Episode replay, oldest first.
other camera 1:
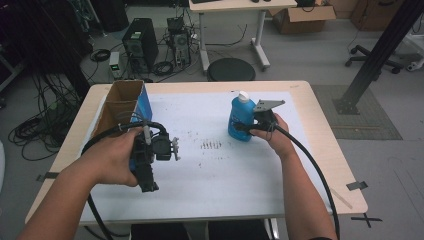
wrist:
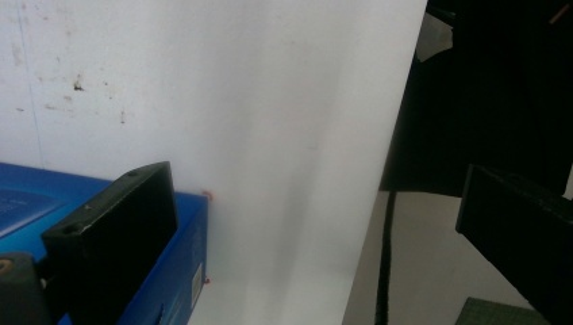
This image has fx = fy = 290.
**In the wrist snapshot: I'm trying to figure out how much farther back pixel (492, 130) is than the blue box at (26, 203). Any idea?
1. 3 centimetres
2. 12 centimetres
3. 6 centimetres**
2.

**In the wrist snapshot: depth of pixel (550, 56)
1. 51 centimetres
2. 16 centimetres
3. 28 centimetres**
3.

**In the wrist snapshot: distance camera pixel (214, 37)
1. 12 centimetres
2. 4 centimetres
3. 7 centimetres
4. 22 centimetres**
4.

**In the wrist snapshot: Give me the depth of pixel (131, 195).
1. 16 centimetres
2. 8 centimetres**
2.

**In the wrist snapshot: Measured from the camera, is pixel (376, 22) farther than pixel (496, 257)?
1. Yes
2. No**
1.

